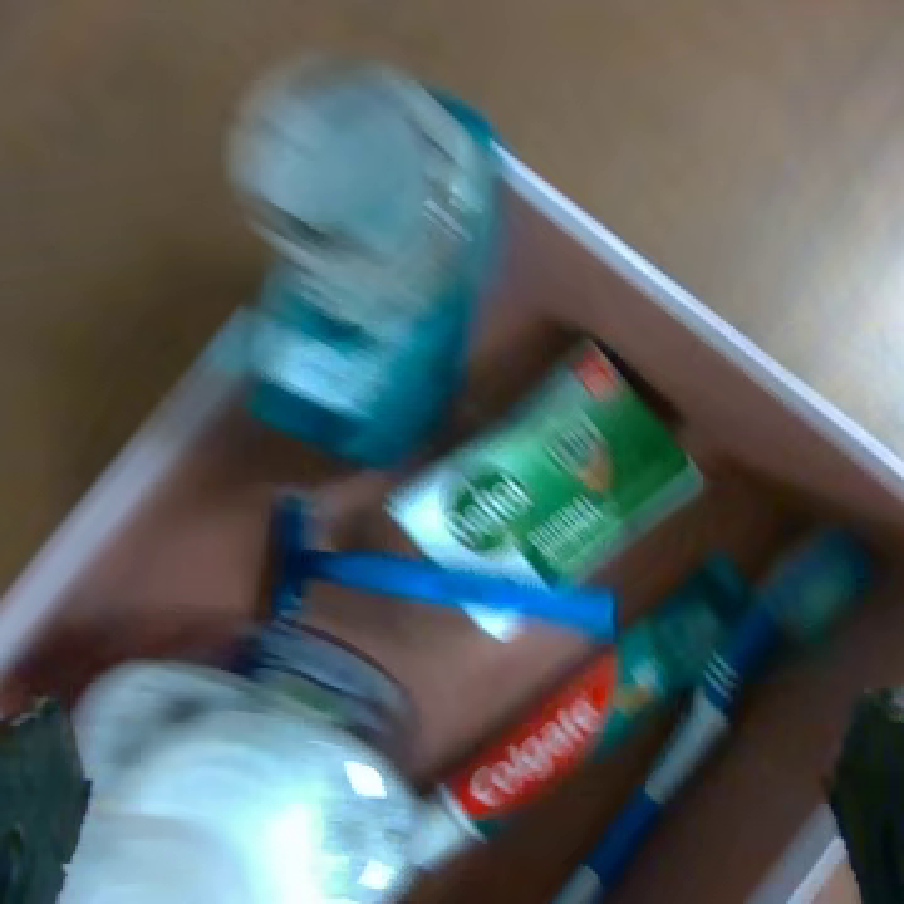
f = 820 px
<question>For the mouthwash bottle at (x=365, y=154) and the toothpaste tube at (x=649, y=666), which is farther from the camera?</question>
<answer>Farther: the toothpaste tube</answer>
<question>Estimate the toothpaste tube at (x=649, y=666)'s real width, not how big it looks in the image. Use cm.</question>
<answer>Around 2.6 cm across.</answer>
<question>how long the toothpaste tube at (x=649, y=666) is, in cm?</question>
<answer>Around 14.2 cm, longest side.</answer>
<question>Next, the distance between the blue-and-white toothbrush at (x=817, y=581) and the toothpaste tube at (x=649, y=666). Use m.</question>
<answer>0.063 m</answer>
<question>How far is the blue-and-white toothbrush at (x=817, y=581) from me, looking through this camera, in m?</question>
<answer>It's 0.270 m away.</answer>
